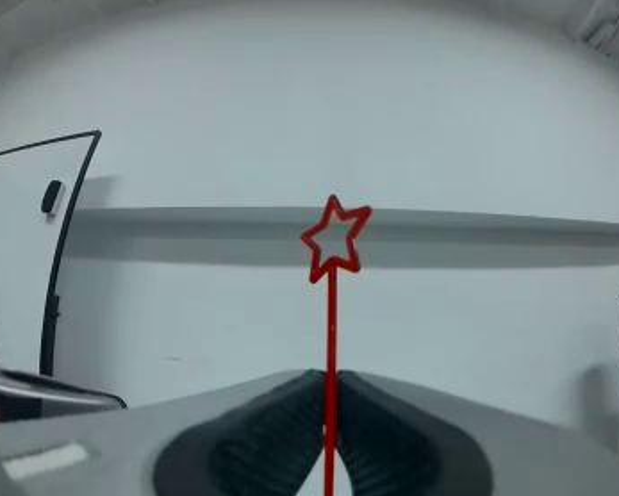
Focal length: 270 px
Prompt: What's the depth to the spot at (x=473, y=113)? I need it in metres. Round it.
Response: 0.92 m.

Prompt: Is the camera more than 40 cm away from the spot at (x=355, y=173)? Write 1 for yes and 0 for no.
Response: 1

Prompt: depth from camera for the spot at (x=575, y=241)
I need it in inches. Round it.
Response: 36 in.

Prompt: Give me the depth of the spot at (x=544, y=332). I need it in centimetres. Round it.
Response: 82 cm.

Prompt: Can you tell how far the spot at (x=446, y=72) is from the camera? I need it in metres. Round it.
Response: 0.99 m.

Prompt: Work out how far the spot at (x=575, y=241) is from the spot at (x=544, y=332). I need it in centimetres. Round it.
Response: 48 cm.

